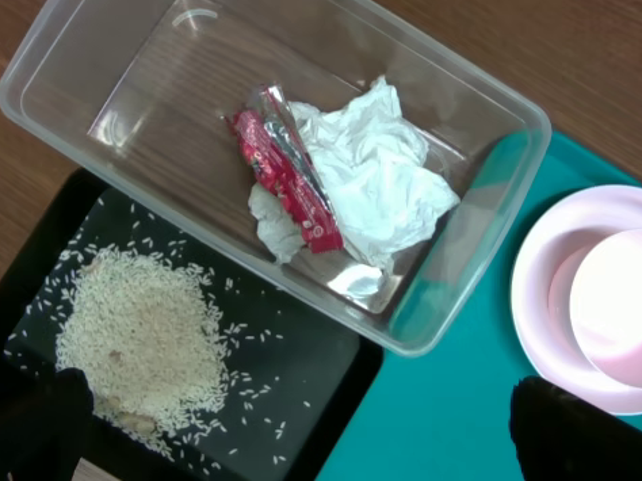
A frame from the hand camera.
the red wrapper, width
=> approximately 1.7 inches
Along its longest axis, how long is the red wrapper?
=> approximately 4.9 inches
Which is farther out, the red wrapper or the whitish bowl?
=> the whitish bowl
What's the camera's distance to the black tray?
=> approximately 14.2 inches
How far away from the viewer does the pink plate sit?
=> approximately 14.4 inches
